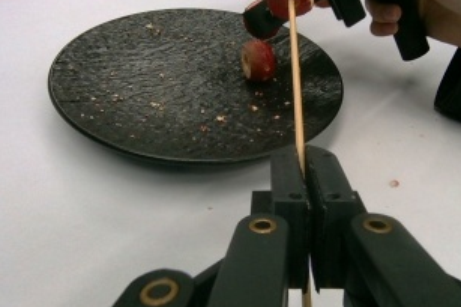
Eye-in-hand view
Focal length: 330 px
How far is the round black slate plate at [150, 91] to the red fruit slice at [257, 51], in centimeters? 8.3 cm
how wide the red fruit slice at [257, 51] is, in centimeters? 2.6 cm
please estimate depth for the red fruit slice at [257, 51]
In centimeters, please. 24.2 cm
the depth at the round black slate plate at [150, 91], in centimeters? 23.5 cm
